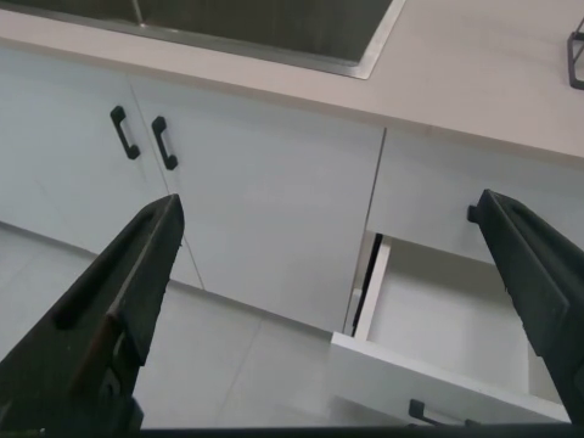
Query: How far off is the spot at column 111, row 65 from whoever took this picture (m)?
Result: 0.575 m from the camera.
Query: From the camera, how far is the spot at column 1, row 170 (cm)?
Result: Looks like 96.4 cm.
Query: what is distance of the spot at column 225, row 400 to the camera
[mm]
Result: Roughly 1016 mm from the viewpoint.
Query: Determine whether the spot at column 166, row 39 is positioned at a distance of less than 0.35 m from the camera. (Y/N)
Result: N
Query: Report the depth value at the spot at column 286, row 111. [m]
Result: 0.544 m, roughly.
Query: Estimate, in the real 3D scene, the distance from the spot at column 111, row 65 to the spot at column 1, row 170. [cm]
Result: About 58.9 cm apart.
